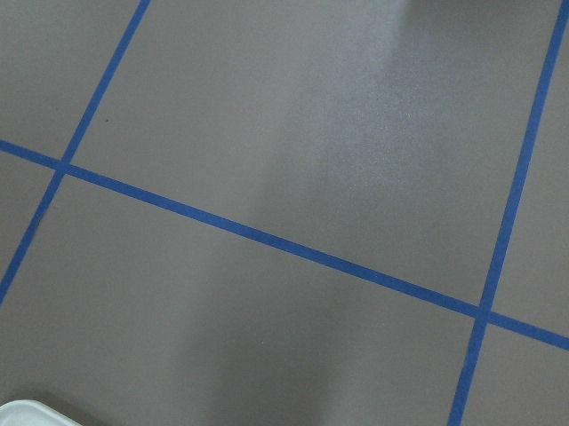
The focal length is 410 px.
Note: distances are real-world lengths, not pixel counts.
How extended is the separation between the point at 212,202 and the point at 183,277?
7.1cm

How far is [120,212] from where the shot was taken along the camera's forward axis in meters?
0.378

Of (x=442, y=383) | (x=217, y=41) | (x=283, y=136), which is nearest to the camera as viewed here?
(x=442, y=383)

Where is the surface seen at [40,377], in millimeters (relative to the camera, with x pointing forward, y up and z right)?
(351, -143, -210)

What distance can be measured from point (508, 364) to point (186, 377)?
0.874 ft

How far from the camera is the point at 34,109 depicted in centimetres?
40.5

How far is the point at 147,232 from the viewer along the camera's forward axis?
1.224ft

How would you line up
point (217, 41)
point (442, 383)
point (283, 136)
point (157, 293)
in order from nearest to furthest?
point (442, 383) < point (157, 293) < point (283, 136) < point (217, 41)

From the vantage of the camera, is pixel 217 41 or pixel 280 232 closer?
pixel 280 232

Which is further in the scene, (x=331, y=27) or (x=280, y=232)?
(x=331, y=27)

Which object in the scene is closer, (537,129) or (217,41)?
(537,129)

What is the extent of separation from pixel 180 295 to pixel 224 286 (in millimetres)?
39

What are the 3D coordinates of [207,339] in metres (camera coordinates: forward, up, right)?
(0.351, -0.110, -0.066)

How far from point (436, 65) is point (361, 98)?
0.080 m

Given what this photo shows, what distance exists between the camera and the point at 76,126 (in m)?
0.399

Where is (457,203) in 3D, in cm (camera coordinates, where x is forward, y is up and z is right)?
(36.3, 0.7, 15.3)

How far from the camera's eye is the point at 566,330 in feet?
1.102

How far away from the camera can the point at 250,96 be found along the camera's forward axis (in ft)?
1.297

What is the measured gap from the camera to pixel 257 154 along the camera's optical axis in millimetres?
382

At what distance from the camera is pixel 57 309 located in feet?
1.191

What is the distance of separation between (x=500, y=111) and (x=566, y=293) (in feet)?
0.556

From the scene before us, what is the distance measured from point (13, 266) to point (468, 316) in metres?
0.404

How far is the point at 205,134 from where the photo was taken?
0.390m
